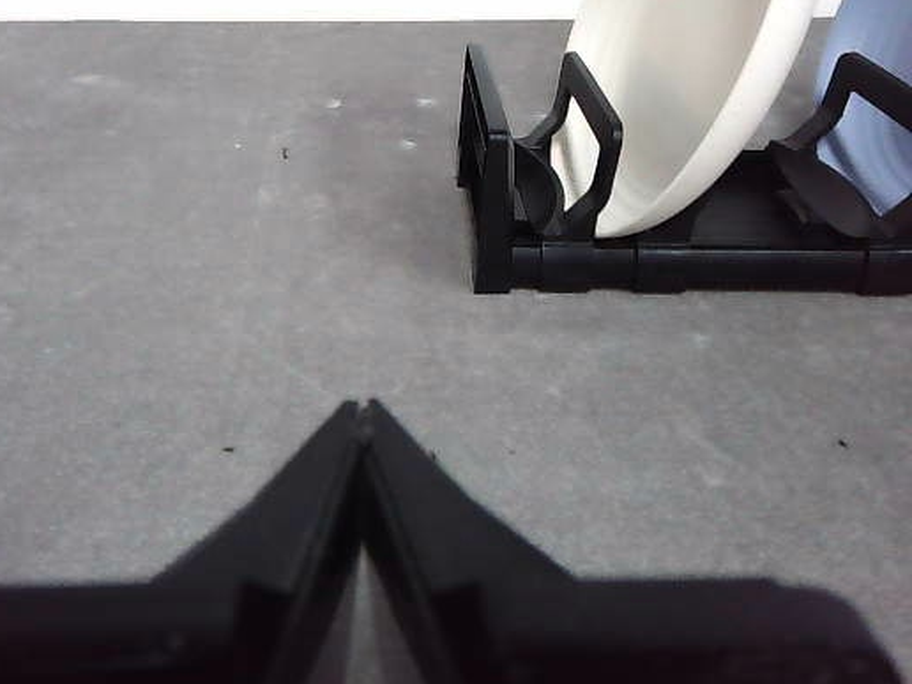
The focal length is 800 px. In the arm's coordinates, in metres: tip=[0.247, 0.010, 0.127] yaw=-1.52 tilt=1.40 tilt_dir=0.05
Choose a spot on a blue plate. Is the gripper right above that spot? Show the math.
Blue plate: pixel (881, 52)
Going straight down, the gripper lands: below the image
Gap right in the image: about 0.266 m
Gap up in the image: about 0.323 m
Image right, in the arm's axes = (cos(yaw), sin(yaw)) = (cos(-1.52), sin(-1.52)) = (0.051, -0.999)
Image up, in the arm's axes = (-sin(yaw), cos(yaw)) = (0.999, 0.051)
Move = gap right * image right + gap up * image up = 0.266 * (0.051, -0.999) + 0.323 * (0.999, 0.051) = (0.336, -0.249) m
New position = tip + move = (0.247, 0.010) + (0.336, -0.249) = (0.583, -0.239) m
Length of the move = sqrt(0.336^2 + (-0.249)^2) = 0.418 m
Lined up (within 0.02 m)? 0.418 >= 0.02, so no
